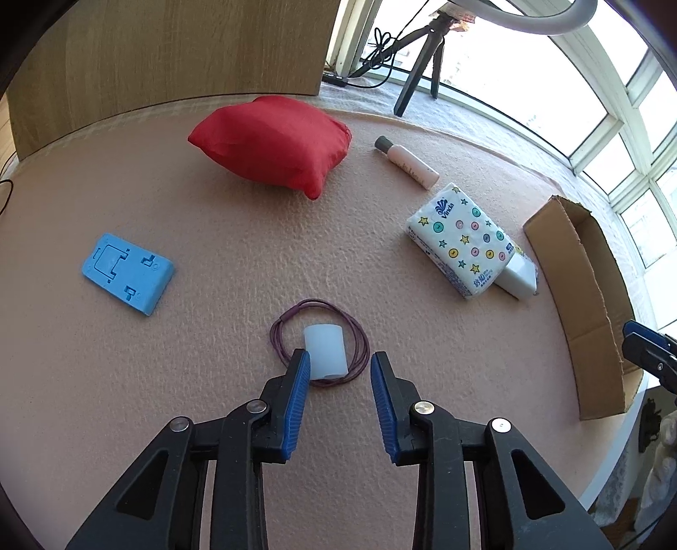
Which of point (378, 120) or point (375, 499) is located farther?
point (378, 120)

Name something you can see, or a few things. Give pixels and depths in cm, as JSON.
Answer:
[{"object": "white cylinder", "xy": [325, 351], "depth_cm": 13.1}]

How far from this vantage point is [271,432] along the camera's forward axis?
7.2 cm

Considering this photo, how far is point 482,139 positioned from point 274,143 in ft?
1.316

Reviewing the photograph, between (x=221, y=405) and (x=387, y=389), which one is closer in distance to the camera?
(x=387, y=389)

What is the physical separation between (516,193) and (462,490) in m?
0.382

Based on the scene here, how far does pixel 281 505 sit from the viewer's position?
100mm

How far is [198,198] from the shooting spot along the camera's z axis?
0.540 ft

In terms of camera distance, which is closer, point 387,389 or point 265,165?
point 387,389

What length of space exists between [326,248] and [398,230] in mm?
62

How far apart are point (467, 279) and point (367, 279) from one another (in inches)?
2.76

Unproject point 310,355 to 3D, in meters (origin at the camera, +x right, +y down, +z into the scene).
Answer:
(-0.015, 0.035, 0.131)

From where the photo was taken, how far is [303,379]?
10.7cm

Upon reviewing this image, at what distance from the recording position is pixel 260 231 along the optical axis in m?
0.165

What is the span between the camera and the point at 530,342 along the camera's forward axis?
7.30 inches

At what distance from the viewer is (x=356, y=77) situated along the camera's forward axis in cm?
32.3

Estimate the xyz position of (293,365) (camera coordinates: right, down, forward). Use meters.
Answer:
(-0.020, 0.034, 0.108)

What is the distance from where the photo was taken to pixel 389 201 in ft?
0.678
